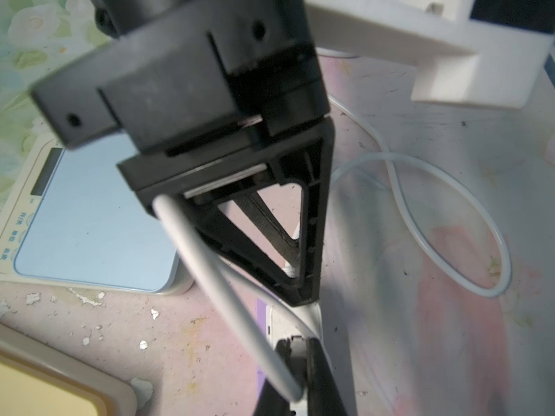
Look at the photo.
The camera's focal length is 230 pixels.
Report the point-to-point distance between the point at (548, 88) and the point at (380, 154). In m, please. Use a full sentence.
The real-world distance between the point at (548, 88) and the point at (380, 154) is approximately 0.241 metres.
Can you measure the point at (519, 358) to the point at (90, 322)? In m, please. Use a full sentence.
The direct distance between the point at (519, 358) and the point at (90, 322) works out to 0.368 metres.
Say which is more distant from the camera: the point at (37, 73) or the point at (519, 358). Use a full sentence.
Ranking the point at (37, 73) and the point at (519, 358) by depth, the farther comes out as the point at (37, 73).
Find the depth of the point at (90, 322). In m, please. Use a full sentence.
Along the camera's viewing axis, the point at (90, 322) is 0.208 metres out.
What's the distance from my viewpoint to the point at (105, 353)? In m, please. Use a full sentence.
From where the picture was taken, the point at (105, 353) is about 0.199 metres away.
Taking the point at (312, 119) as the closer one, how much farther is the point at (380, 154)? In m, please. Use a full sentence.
Relative to the camera, the point at (380, 154) is deeper than the point at (312, 119) by 0.189 metres.
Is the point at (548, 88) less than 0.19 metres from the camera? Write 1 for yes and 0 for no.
0
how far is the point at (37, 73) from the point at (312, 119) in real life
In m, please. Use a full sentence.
The segment joining the point at (312, 119) and the point at (37, 73) has a length of 0.405 metres.
